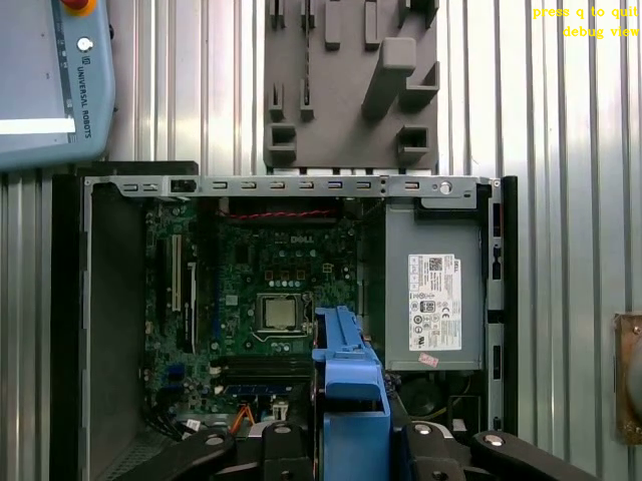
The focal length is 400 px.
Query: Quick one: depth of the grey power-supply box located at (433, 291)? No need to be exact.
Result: 32 cm
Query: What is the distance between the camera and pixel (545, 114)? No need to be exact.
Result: 48 cm
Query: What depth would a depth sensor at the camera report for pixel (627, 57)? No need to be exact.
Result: 49 cm
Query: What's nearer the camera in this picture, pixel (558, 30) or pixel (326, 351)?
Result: pixel (326, 351)
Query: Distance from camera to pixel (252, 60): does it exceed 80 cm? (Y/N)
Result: N
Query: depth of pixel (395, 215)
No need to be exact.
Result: 32 cm
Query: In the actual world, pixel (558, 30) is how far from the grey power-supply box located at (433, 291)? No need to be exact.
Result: 40 cm
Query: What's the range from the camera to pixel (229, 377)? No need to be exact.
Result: 44 cm
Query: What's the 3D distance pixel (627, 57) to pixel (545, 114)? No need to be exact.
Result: 13 cm
